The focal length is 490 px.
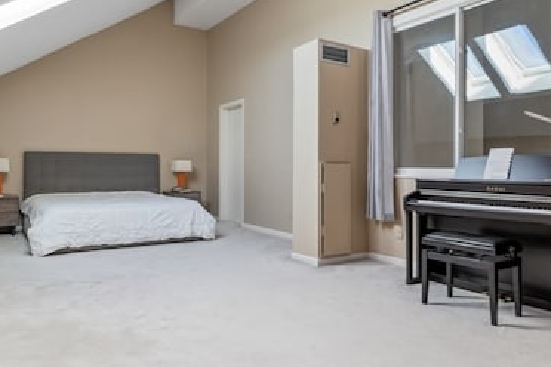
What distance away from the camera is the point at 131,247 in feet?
17.5

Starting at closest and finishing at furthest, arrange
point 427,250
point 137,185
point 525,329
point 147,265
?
1. point 525,329
2. point 427,250
3. point 147,265
4. point 137,185

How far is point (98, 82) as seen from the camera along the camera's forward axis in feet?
24.3

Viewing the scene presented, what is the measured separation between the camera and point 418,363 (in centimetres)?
223

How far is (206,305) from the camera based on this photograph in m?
3.17

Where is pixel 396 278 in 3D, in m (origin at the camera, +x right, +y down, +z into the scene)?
(0.97, 0.77, 3.95)

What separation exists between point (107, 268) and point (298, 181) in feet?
6.26

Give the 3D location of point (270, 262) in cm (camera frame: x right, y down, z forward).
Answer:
(-5, 74, 461)

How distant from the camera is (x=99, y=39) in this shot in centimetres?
744

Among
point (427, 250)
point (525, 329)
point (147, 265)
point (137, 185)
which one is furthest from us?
point (137, 185)

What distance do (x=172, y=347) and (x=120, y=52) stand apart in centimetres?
614

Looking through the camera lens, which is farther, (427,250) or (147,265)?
(147,265)

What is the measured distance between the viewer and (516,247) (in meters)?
3.00

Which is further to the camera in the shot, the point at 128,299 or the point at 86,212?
the point at 86,212

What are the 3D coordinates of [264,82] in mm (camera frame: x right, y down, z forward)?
(-148, -1378, 6762)

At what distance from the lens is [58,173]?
279 inches

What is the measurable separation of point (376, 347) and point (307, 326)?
460 millimetres

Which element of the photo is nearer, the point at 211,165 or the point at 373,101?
the point at 373,101

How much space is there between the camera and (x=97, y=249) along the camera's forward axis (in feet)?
17.1

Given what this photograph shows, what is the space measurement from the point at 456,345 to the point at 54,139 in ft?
21.0

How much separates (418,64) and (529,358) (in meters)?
2.95

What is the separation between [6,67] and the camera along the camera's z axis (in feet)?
20.1

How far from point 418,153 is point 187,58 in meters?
4.85
